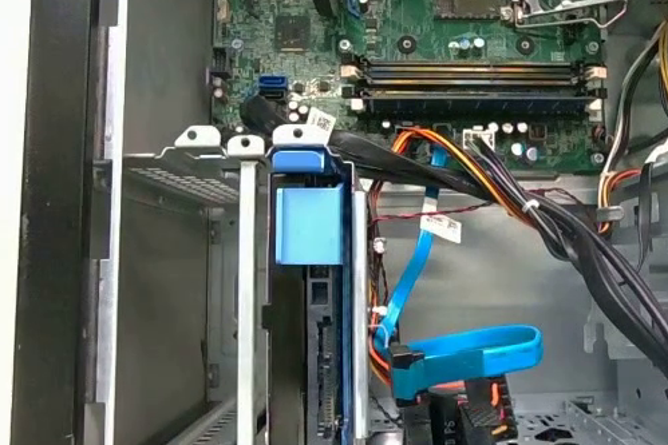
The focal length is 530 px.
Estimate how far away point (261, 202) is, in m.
0.189
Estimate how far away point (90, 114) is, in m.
0.165
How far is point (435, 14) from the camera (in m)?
0.332
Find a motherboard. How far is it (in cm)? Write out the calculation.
Pixel: (371, 10)
Opposite edges: (215, 25), (603, 37)
Apparent span = √((603 − 215)² + (37 − 25)²) = 388 px
Physical span ≈ 24.4 cm
Distance = focal length × physical span ÷ apparent span = 530 × 24.4 ÷ 388 = 33.3 cm
